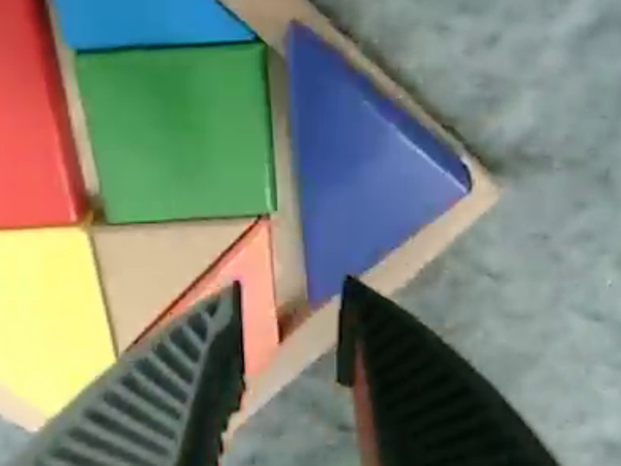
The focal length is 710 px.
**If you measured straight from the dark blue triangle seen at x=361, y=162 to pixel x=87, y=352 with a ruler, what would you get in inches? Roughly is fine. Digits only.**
3

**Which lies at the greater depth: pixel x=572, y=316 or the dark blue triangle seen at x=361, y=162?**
pixel x=572, y=316

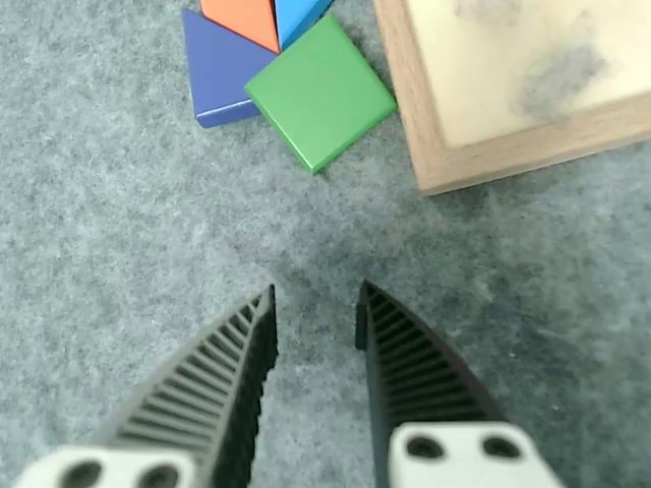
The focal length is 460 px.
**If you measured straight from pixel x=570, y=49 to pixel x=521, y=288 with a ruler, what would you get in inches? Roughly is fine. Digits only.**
3

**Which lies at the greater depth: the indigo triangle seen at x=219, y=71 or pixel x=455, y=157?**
indigo triangle seen at x=219, y=71

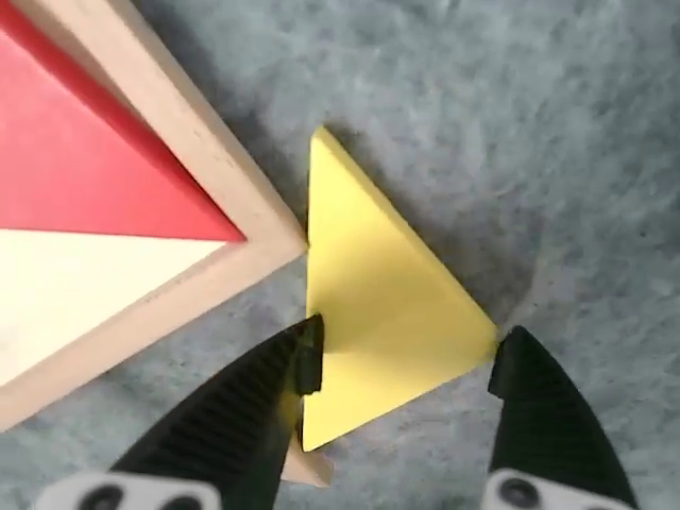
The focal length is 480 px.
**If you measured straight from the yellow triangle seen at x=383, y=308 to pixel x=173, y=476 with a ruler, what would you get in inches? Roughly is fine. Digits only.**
2

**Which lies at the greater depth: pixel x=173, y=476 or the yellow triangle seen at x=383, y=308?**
yellow triangle seen at x=383, y=308

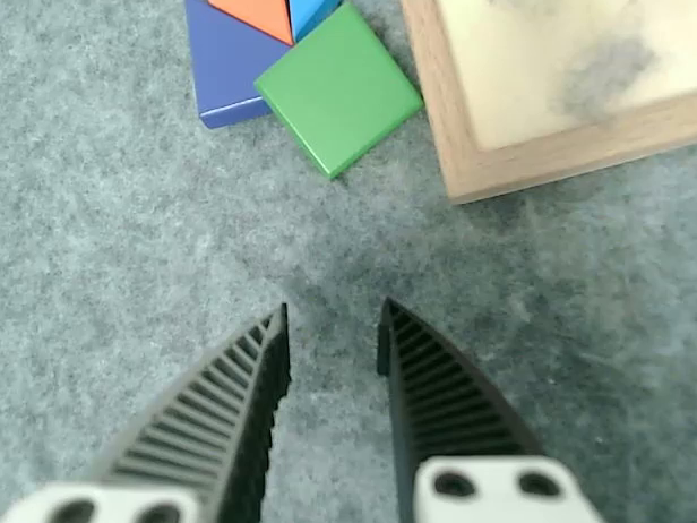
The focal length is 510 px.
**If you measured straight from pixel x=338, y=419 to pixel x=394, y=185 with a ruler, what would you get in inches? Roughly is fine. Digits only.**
3

